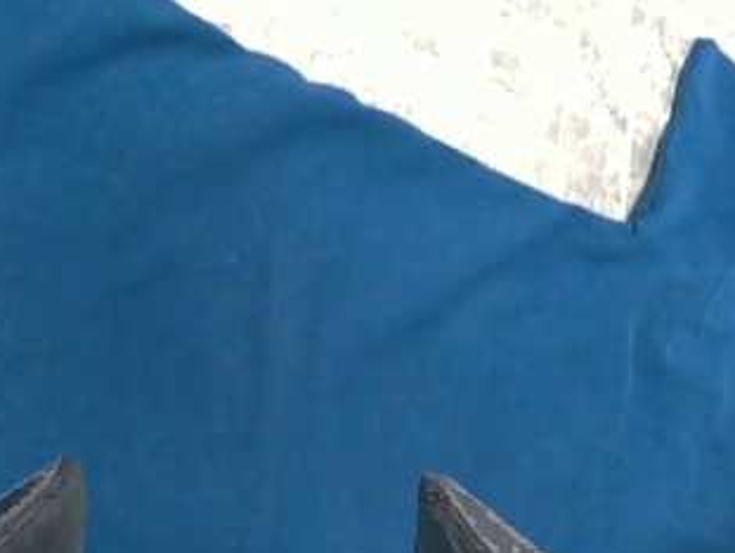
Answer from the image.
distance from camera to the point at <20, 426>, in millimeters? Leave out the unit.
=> 287
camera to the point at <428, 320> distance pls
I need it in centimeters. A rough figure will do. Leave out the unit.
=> 39
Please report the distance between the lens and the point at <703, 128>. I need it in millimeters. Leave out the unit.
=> 494
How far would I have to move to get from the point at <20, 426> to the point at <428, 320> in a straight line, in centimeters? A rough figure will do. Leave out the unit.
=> 17
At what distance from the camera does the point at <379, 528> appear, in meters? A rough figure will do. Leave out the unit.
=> 0.36
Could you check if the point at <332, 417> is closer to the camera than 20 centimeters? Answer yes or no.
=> no
